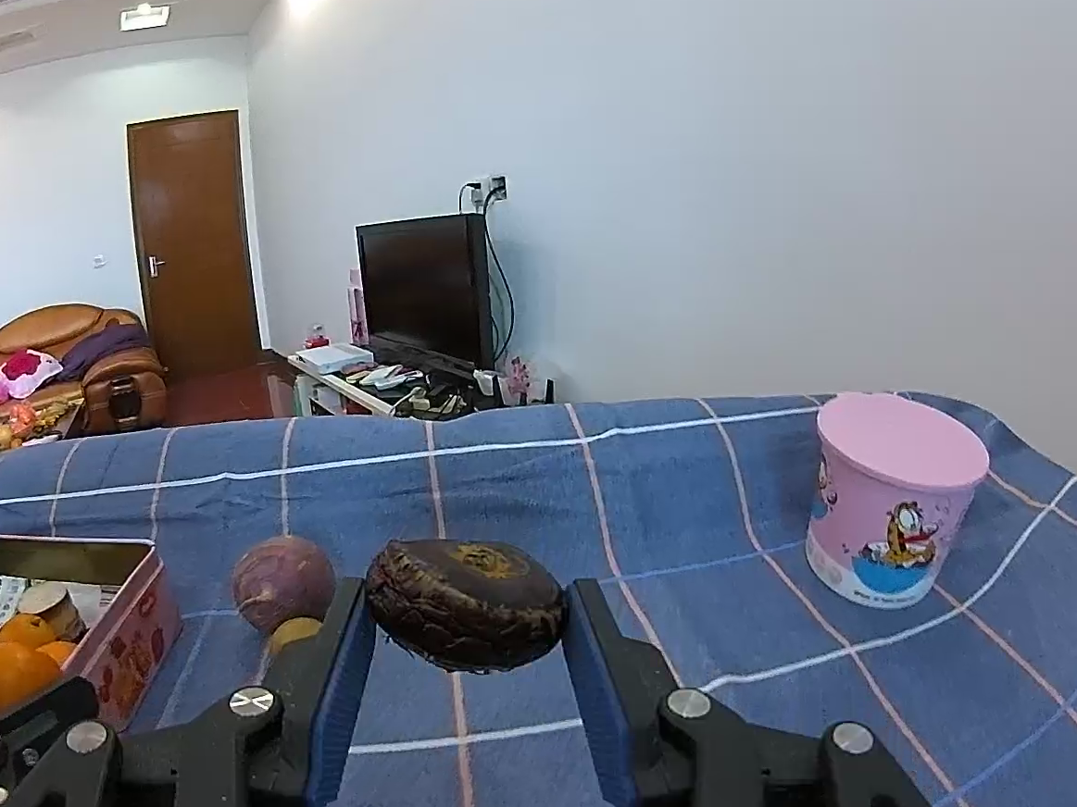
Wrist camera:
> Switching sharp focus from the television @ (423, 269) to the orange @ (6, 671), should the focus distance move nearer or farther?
nearer
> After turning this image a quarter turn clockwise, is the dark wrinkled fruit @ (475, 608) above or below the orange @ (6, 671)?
below
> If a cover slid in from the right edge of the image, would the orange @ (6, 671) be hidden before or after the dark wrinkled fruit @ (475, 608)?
after
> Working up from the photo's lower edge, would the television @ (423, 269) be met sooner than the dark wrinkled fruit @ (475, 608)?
no
